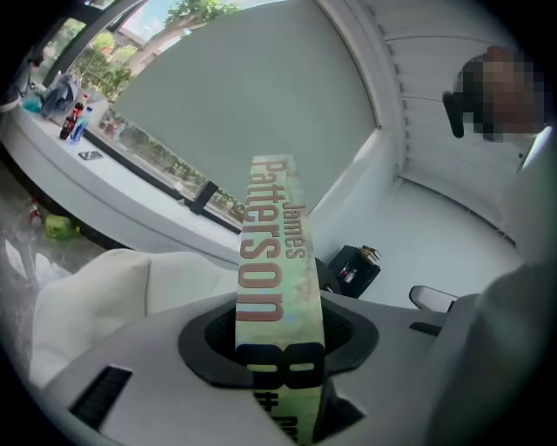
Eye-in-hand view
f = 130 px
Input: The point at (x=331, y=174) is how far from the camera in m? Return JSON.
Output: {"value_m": 1.28}
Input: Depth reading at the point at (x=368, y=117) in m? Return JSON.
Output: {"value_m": 1.16}
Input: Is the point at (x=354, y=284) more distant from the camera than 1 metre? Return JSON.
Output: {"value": true}
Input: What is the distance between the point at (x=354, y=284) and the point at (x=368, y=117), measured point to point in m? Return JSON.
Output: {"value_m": 2.06}
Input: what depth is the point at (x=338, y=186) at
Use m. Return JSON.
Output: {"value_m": 1.36}
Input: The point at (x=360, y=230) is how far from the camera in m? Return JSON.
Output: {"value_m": 1.90}
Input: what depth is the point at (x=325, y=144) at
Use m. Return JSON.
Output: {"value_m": 1.07}
